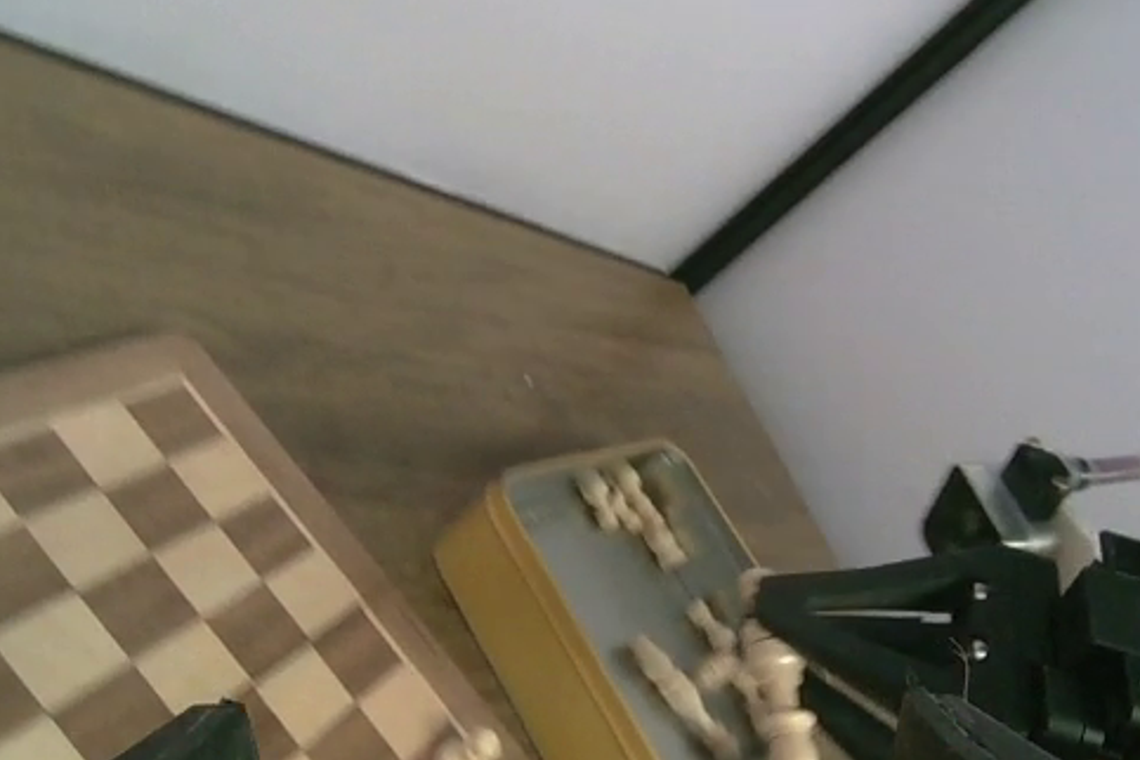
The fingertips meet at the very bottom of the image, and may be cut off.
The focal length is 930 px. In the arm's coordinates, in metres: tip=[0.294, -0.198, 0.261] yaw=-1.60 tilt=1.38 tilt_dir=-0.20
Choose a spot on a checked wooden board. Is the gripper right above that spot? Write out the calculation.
Checked wooden board: pixel (76, 551)
Going straight down, the gripper lands: below the image
Offset right in the image ≈ -0.035 m
Offset up in the image ≈ 0.160 m
Image right, in the arm's axes = (cos(yaw), sin(yaw)) = (cos(-1.60), sin(-1.60)) = (-0.029, -1.000)
Image up, in the arm's axes = (-sin(yaw), cos(yaw)) = (1.000, -0.029)
Move = offset right × image right + offset up × image up = -0.035 × (-0.029, -1.000) + 0.160 × (1.000, -0.029) = (0.161, 0.030) m
New position = tip + move = (0.294, -0.198) + (0.161, 0.030) = (0.455, -0.168) m
Length of the move = √(0.161² + 0.030²) = 0.164 m
Lined up (within 0.02 m)? 0.164 ≥ 0.02, so no
